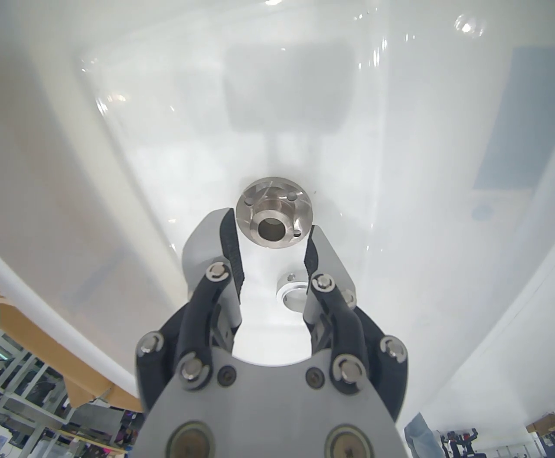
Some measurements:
Input: I want to know how far the central bore at (272, 230) is from the surface at (246, 73). Measure in cm. Reply in plain English.
Output: The 3D distance between the central bore at (272, 230) and the surface at (246, 73) comes to 9.0 cm.
Input: Report the depth value at the central bore at (272, 230). Measure in cm. Reply in plain English.
Output: The central bore at (272, 230) sits 13.6 cm from the camera.
Input: What is the distance between the camera and the surface at (106, 152), in cm? Reply in plain English.
Output: The surface at (106, 152) is at a depth of 14.4 cm.
